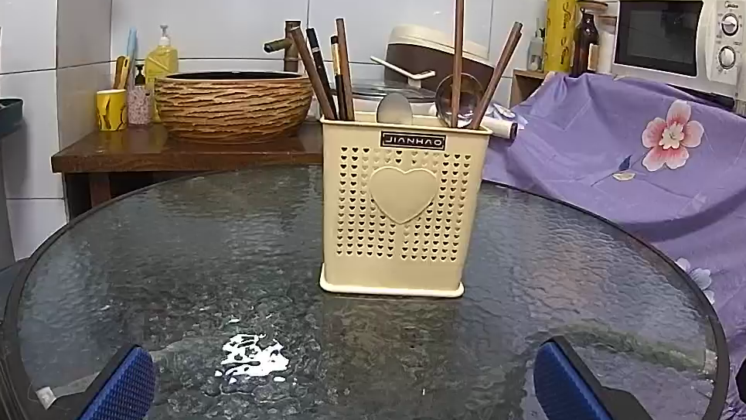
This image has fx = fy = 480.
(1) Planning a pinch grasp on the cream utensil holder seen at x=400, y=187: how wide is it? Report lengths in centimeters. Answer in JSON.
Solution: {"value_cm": 13.1}
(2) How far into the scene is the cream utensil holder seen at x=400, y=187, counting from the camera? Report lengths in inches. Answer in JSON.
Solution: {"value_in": 15.6}
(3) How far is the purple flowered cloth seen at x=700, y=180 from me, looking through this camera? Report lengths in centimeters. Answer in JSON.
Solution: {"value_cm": 70.7}
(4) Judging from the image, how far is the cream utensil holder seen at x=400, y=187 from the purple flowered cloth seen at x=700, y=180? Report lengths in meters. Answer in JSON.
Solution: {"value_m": 0.695}
